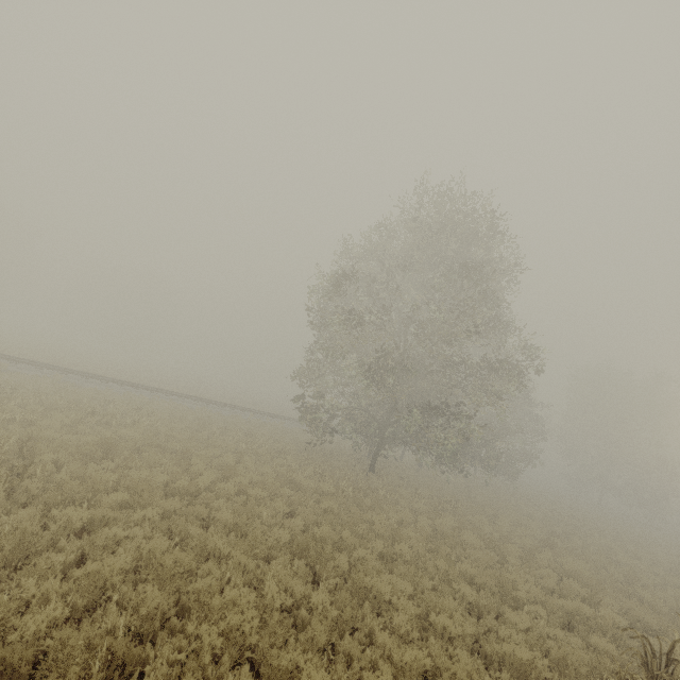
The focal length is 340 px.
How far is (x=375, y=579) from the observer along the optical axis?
7605mm

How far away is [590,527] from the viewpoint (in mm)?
24797

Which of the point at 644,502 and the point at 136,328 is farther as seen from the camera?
the point at 136,328

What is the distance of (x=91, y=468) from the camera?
32.9 feet

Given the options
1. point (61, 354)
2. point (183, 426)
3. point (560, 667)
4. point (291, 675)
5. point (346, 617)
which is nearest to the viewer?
point (291, 675)

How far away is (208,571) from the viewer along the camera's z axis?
22.0 ft

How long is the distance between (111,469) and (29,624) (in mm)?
7208

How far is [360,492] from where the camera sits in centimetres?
1466

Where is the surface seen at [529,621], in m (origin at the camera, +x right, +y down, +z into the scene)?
(4.67, 6.92, 8.38)

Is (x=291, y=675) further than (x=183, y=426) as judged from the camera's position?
No

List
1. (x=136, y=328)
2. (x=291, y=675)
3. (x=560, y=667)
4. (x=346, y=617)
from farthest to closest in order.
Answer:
(x=136, y=328)
(x=560, y=667)
(x=346, y=617)
(x=291, y=675)

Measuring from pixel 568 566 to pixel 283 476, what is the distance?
11753mm

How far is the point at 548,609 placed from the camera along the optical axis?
9.34m

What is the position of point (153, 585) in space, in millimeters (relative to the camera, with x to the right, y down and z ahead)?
(-3207, 4230, 5848)

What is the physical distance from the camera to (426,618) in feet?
25.1

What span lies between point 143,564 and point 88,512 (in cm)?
190

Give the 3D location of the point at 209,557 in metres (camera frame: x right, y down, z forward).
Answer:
(-2.96, 4.94, 7.73)

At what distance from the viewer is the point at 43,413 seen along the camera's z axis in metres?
13.4

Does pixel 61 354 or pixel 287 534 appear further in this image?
pixel 61 354

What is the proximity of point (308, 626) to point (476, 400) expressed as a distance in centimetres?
1496
